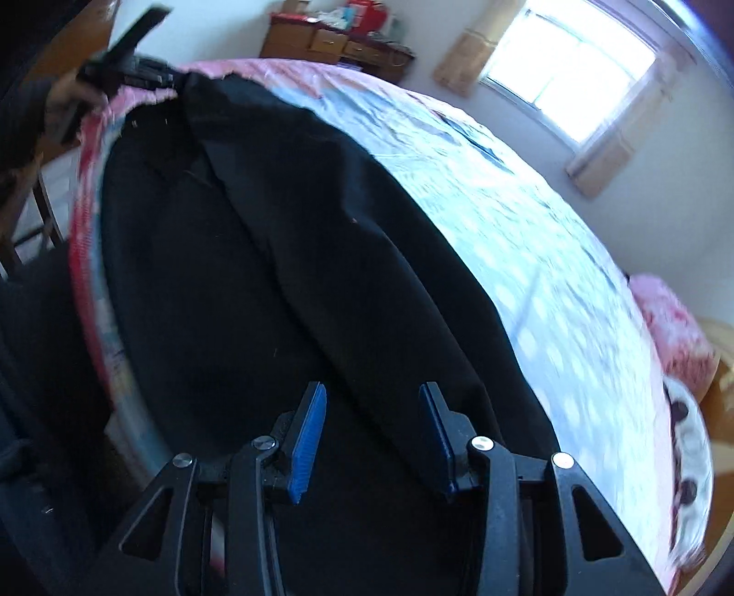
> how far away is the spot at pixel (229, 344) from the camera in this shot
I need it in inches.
5.3 in
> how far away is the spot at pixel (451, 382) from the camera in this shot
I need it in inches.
5.5 in
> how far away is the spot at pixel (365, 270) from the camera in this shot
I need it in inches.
6.1 in
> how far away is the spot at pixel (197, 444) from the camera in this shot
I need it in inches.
4.2 in
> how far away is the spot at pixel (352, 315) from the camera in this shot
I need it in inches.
5.9 in
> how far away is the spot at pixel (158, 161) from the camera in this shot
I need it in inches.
6.9 in
